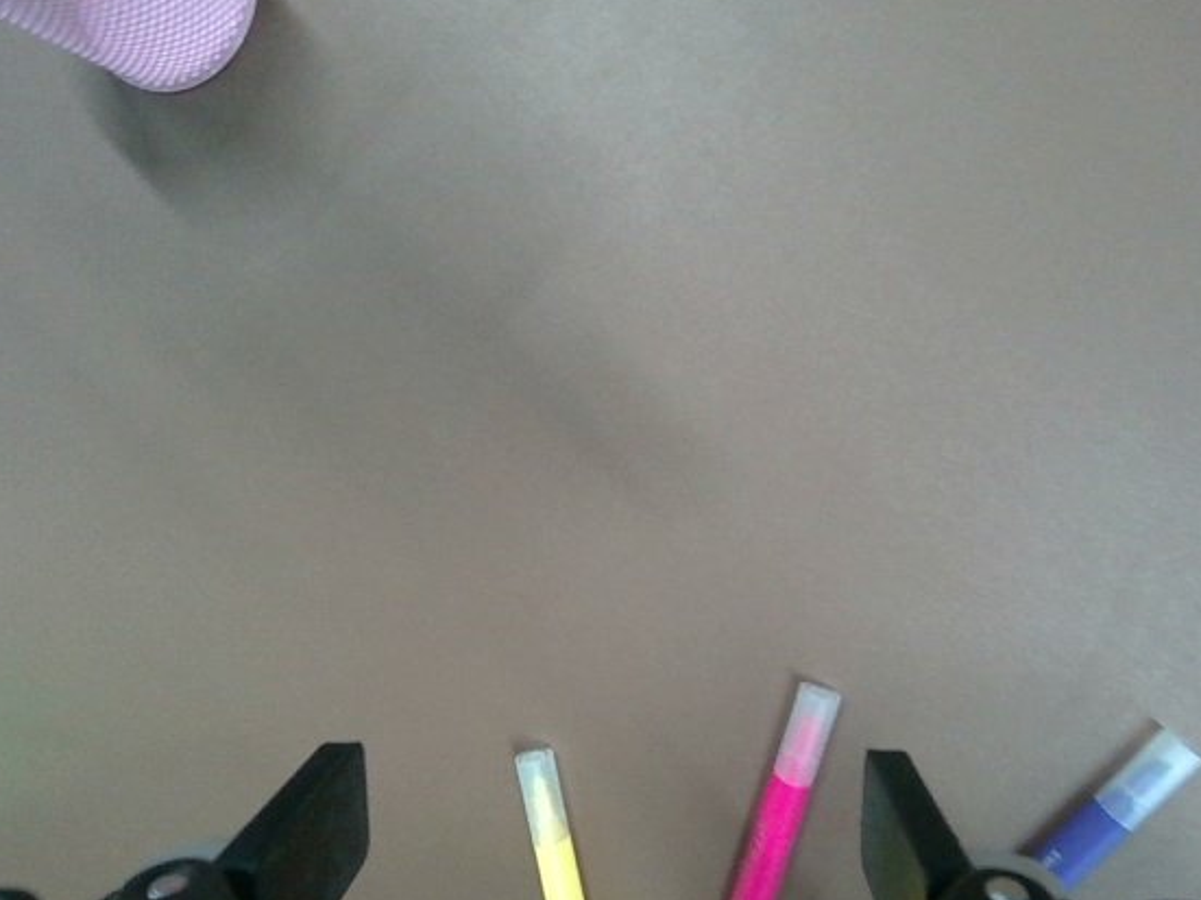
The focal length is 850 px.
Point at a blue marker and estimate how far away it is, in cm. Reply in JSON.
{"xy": [1165, 765], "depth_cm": 28.8}
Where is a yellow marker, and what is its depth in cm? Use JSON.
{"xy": [539, 776], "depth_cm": 33.2}
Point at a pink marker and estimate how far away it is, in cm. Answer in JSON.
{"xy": [816, 702], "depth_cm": 31.0}
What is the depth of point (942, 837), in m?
0.12
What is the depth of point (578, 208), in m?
0.31
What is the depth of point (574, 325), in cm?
31.7
